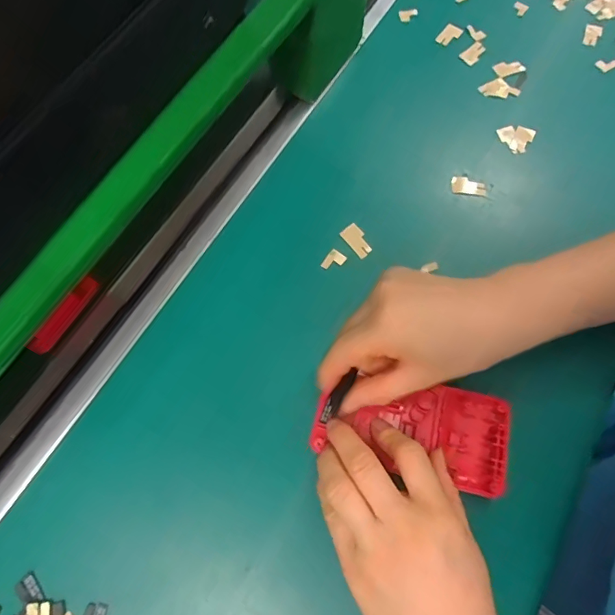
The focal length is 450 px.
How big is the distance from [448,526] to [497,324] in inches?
4.30

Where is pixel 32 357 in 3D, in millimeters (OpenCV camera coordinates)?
(-183, 34, 300)

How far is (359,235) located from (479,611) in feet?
0.807

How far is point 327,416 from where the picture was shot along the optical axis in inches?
11.70

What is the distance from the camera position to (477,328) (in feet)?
0.816

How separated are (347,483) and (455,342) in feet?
0.323

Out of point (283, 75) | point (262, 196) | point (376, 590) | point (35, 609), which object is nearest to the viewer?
point (376, 590)

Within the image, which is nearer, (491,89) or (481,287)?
(481,287)

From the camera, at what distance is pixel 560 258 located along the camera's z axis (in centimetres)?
27.6

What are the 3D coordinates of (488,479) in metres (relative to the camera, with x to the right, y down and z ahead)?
(0.113, 0.107, 0.280)

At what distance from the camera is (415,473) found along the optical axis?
248 mm

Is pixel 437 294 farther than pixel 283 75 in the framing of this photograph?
No

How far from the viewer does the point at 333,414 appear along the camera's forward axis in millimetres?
295

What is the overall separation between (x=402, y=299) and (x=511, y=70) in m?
0.296

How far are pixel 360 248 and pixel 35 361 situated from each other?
9.51 inches

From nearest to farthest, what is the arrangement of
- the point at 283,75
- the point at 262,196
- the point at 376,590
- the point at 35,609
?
the point at 376,590 < the point at 35,609 < the point at 283,75 < the point at 262,196

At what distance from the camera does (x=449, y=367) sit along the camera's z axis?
0.256m

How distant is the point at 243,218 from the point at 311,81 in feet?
1.372

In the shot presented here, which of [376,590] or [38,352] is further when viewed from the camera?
[38,352]

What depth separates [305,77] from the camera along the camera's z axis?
367mm

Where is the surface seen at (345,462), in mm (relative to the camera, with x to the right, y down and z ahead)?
(21, 87, 253)

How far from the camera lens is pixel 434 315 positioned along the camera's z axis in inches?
9.88

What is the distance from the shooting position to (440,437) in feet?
0.949
